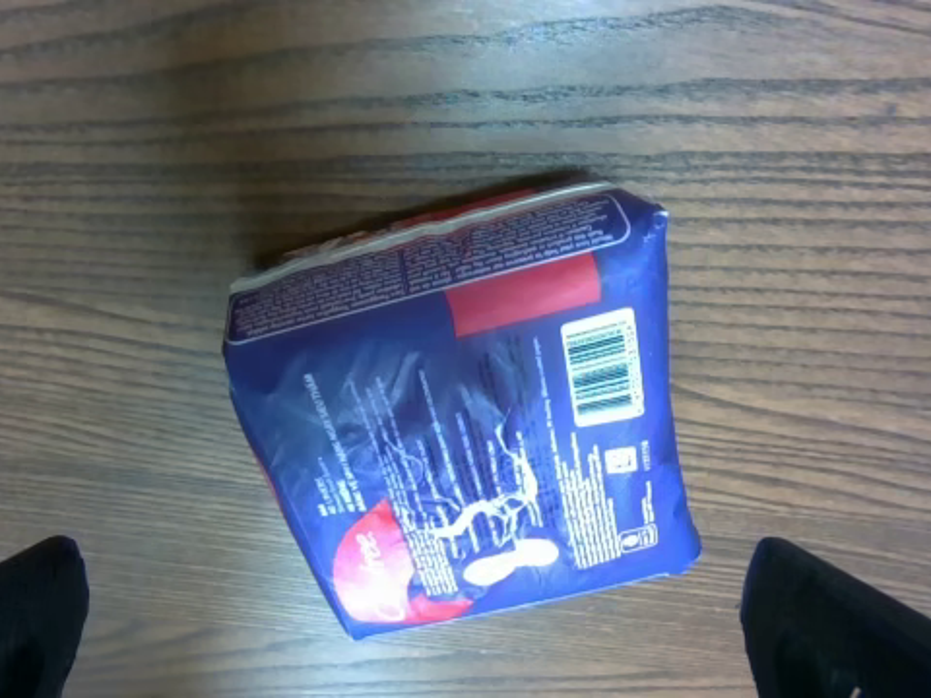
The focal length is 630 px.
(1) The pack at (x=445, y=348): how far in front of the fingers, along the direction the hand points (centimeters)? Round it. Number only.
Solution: 7
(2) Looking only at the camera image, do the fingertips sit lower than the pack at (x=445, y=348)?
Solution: yes
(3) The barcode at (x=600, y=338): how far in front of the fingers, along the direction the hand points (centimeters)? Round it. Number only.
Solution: 7
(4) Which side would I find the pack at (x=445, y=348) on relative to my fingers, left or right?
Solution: right
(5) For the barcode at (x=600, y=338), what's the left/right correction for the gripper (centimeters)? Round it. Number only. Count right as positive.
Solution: 5
